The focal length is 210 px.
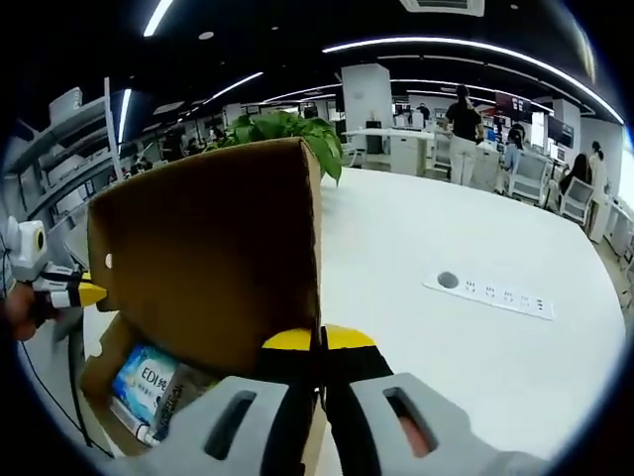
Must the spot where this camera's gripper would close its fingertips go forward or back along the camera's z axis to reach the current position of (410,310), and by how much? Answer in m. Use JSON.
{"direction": "forward", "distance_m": 0.143}

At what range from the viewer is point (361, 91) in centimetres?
437.7

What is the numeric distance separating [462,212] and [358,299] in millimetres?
432

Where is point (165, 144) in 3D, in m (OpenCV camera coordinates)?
(-4.242, -2.524, 4.294)

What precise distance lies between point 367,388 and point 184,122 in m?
6.67

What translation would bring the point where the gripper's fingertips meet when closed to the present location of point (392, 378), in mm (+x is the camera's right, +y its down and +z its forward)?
(14, -6, -72)

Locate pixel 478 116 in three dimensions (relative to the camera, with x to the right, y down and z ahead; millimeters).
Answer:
(1782, -1306, 1509)

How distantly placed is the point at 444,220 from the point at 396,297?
0.30m

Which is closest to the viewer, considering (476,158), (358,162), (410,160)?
(476,158)

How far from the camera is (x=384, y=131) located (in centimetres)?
295.2

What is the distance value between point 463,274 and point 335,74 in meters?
6.14

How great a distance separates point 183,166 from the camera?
8.0 cm

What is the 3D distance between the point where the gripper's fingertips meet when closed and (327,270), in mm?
244

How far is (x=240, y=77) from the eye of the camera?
401.8 centimetres

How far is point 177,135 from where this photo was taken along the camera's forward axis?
4.45 meters

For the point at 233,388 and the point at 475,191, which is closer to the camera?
the point at 233,388

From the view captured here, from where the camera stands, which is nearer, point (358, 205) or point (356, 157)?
point (358, 205)

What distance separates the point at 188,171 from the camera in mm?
80

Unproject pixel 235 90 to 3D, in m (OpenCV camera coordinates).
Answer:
(-2.385, -4.158, 4.646)

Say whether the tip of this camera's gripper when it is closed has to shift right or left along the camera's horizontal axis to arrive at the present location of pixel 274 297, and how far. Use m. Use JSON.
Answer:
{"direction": "left", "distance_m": 0.032}

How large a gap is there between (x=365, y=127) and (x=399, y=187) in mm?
4901

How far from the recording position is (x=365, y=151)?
427.3 centimetres

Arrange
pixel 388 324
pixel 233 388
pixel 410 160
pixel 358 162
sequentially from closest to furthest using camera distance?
pixel 233 388 → pixel 388 324 → pixel 410 160 → pixel 358 162

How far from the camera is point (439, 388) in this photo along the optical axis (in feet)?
0.53

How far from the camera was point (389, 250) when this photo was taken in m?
0.40

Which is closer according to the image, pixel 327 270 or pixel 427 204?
pixel 327 270

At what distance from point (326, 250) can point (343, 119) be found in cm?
558.9
